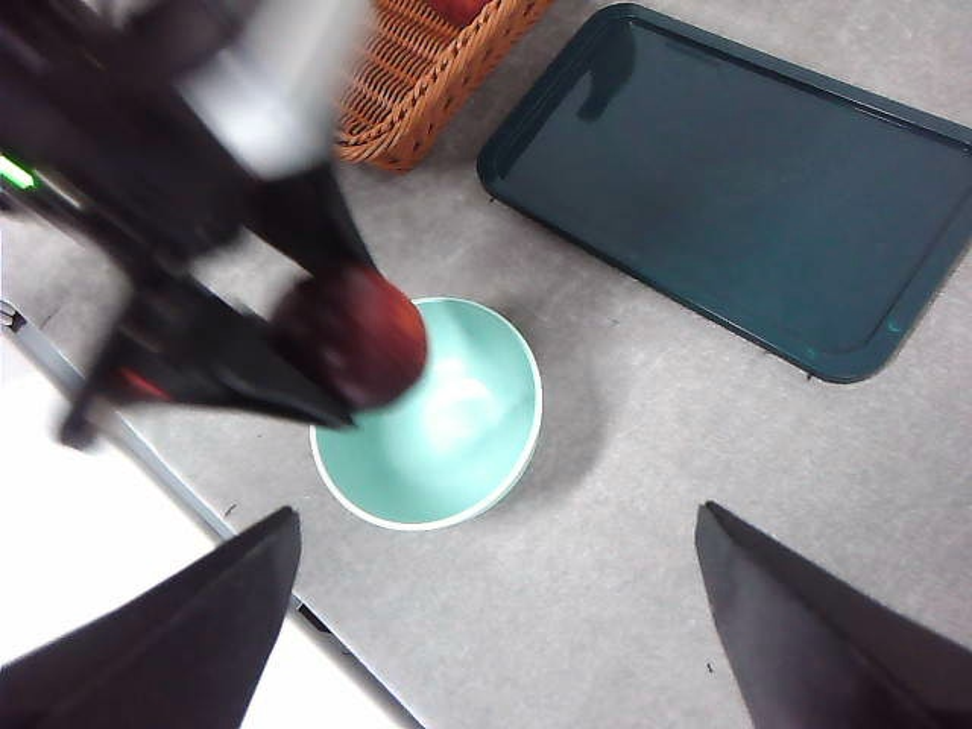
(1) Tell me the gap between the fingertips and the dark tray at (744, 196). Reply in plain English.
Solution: The Euclidean distance from the gripper fingertips to the dark tray is 32.7 cm.
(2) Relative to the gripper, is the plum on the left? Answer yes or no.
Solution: yes
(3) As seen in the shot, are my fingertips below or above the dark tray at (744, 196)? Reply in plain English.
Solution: In the shot, the fingertips are below the dark tray at (744, 196).
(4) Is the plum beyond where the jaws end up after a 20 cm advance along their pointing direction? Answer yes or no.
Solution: no
